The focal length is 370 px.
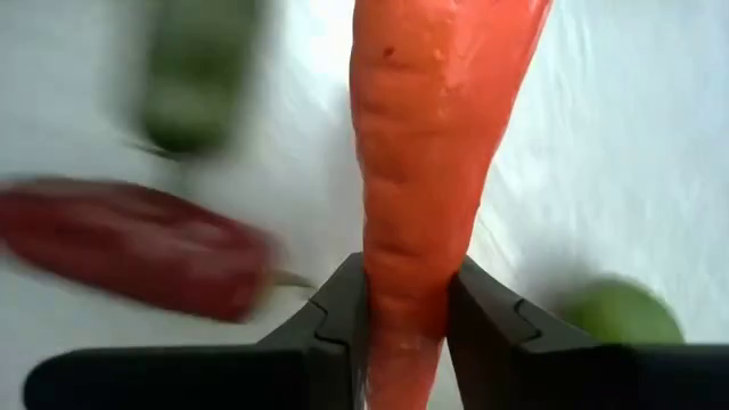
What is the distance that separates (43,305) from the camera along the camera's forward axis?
0.562 feet

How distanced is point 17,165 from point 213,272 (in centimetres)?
10.6

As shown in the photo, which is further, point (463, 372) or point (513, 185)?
point (513, 185)

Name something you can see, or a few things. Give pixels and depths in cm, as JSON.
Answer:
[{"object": "orange carrot", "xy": [443, 114], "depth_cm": 7.1}, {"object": "body narrows", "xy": [404, 256], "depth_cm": 8.4}, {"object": "green lime", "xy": [621, 313], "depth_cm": 16.4}]

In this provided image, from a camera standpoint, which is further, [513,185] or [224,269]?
[513,185]

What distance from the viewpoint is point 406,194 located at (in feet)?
0.256

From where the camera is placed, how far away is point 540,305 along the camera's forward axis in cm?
18.9

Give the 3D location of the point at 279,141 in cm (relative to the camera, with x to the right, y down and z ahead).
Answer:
(-4.2, -3.0, 17.0)

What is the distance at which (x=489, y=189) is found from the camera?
180 mm

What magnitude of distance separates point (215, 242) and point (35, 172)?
96mm

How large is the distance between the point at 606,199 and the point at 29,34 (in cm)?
27.6

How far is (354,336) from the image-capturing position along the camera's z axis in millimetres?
67

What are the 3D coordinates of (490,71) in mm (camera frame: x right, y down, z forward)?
(23, -26, 70)

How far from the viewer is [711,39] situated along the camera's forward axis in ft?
0.587

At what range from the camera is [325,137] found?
0.563 feet

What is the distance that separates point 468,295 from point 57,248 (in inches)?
6.39

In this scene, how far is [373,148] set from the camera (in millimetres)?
77

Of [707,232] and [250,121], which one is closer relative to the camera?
[250,121]
